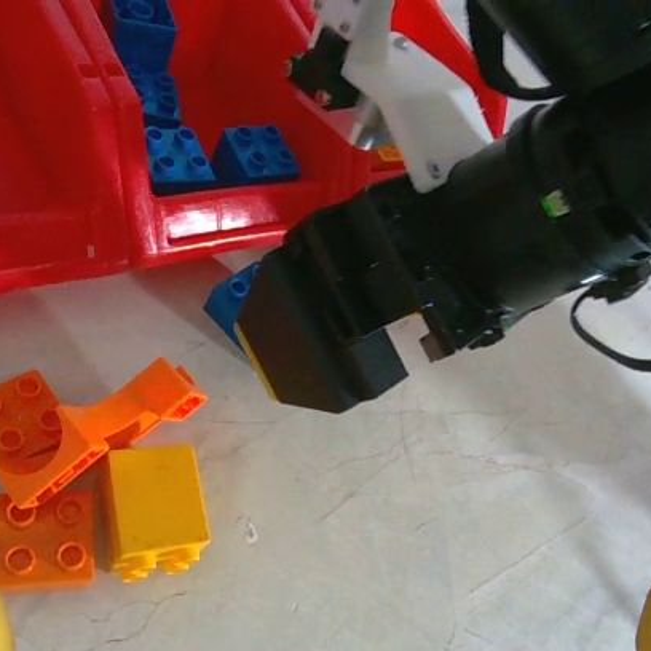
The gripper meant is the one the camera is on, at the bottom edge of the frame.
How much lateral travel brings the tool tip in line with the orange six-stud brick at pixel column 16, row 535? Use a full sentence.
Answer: Compared with the fingertips, the orange six-stud brick at pixel column 16, row 535 sits off to the side by 10.3 cm to the left.
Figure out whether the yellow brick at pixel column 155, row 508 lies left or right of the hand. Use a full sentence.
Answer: Measured against the claw, the yellow brick at pixel column 155, row 508 lies left.
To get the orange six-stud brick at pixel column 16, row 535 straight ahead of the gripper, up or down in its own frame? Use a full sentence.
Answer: For pointing at the orange six-stud brick at pixel column 16, row 535, the required vertical shift in gripper coordinates is down.
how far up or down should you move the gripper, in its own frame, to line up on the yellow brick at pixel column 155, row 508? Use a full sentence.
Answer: The up/down move of the end effector in its own frame that lines it up with the yellow brick at pixel column 155, row 508 is 6.5 cm down.
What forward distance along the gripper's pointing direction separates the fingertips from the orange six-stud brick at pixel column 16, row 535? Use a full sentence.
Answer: Along the gripper's pointing direction, the orange six-stud brick at pixel column 16, row 535 lies ahead of the fingertips by 10.0 cm.
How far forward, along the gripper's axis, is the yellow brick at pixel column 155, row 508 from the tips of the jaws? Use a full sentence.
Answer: In the gripper's forward direction, the gap from the tips to the yellow brick at pixel column 155, row 508 measures 11.3 cm.
